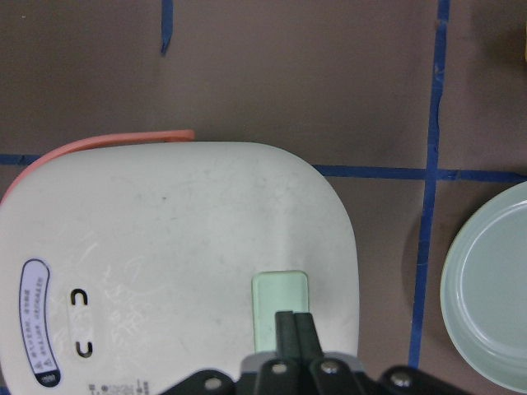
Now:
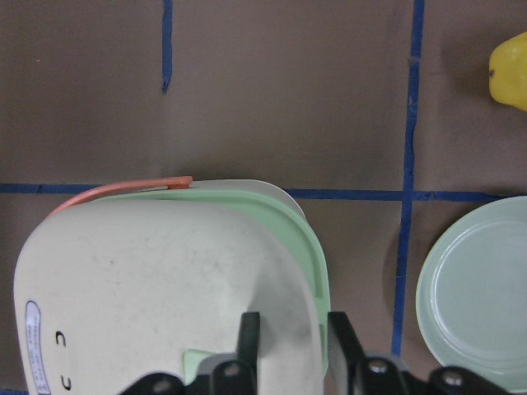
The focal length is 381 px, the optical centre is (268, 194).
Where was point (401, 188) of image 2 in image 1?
[424, 166]
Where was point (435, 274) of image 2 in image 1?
[461, 262]
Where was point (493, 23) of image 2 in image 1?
out of view
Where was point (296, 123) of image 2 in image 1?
[309, 91]
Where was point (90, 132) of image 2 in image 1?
[79, 96]
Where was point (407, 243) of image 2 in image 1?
[429, 227]
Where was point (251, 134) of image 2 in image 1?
[259, 102]
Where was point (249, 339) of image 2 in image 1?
on the gripper
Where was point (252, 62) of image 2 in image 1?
[262, 21]
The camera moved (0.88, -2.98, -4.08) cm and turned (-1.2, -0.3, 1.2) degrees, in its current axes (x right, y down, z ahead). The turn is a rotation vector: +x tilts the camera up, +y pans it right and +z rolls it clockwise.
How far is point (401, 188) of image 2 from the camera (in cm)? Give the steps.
In image 1: (424, 166)
Lens distortion: small
Corrected for the turn = (424, 166) rotated by (1.2, 0.3, -1.2) degrees = (426, 155)
Parallax in y = 155 - 188 = -33 px
Pixels from centre = 155 - 194 = -39 px
Depth = (focal length * move down - pixels from centre * move ahead) / parallax = (381 * (-2.98) - (-39) * (-4.08)) / (-33) = (-1135.38 - 159.12) / (-33) = -1294.5 / (-33) = 39.2 cm
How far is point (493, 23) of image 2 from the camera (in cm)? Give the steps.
In image 1: out of view, so can't triangulate
Depth by eye ~ 36.3 cm
